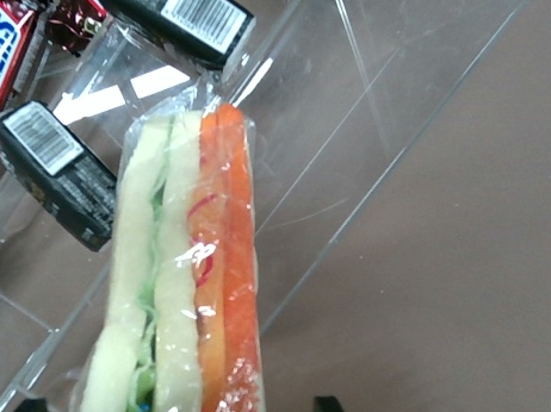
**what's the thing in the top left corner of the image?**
It's a shiny red wrapper with some blue and white on it, probably a snack.

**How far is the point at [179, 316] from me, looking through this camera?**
The point at [179, 316] sits about 13.9 cm away.

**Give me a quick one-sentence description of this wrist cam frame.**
A clear plastic-wrapped pack of layered white, green and orange food sits by a transparent plastic divider, with dark barcoded packages and a red wrapper at the upper left.

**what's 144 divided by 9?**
144 divided by 9 is 16.

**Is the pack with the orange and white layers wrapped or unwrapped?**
Wrapped in clear plastic

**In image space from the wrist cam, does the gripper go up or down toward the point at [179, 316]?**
Up in the wrist-cam view.

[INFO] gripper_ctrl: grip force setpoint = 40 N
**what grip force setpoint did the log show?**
The log shows a grip force setpoint of 40 N.

